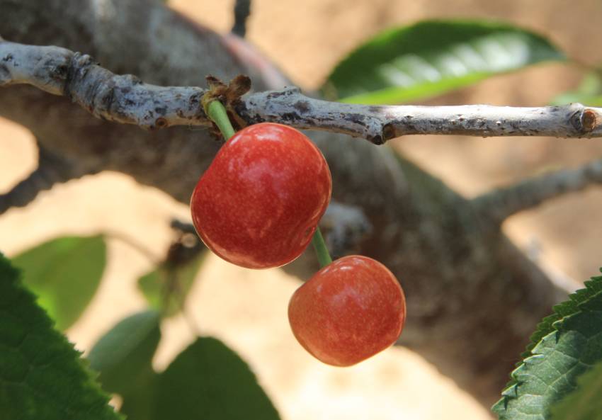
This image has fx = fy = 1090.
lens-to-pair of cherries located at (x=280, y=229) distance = 16.3 cm
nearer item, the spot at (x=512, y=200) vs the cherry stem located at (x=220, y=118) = The cherry stem located at (x=220, y=118)
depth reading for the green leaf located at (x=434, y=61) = 34.9 cm
